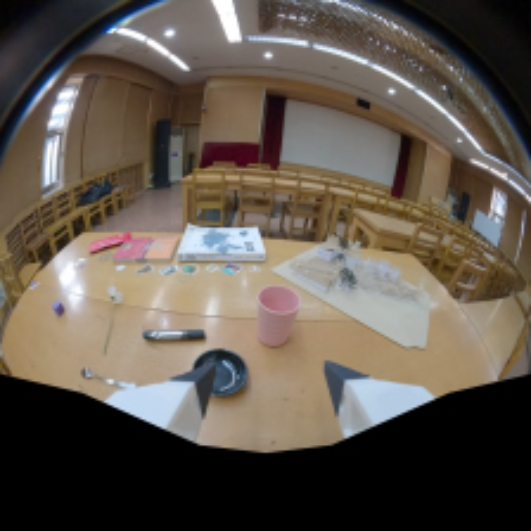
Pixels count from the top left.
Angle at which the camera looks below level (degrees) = 32
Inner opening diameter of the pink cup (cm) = 7.5
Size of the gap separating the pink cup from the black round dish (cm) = 6.5
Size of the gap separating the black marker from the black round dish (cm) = 4.9
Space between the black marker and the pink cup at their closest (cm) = 10.6
